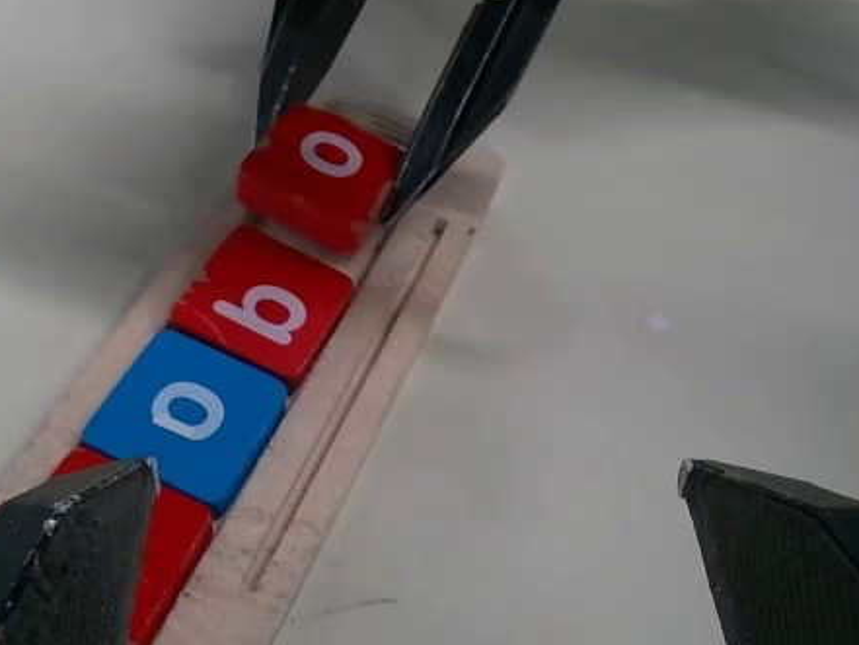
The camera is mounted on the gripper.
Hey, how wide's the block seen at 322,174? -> 3.1 centimeters
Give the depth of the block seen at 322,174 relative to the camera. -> 17.3 centimeters
